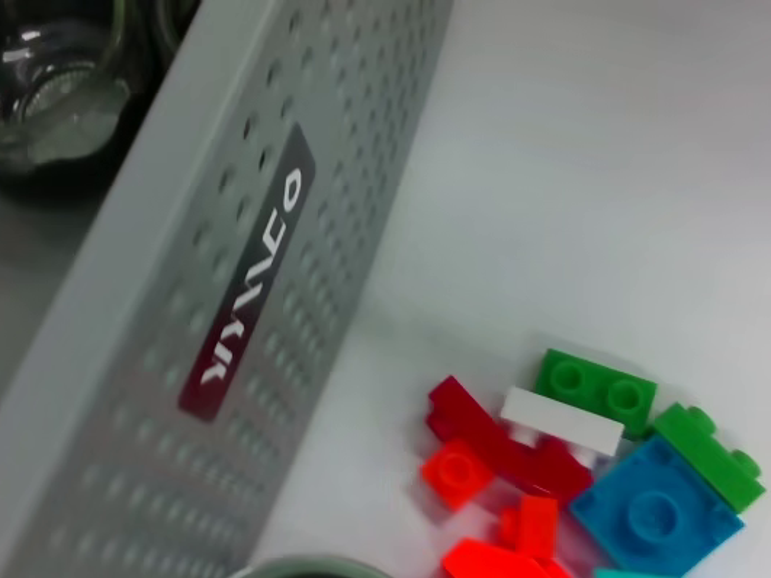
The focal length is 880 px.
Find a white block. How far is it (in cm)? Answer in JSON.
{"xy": [593, 436], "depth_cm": 24.1}
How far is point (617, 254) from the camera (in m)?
0.268
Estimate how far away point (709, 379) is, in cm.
25.4
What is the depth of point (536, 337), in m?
0.265
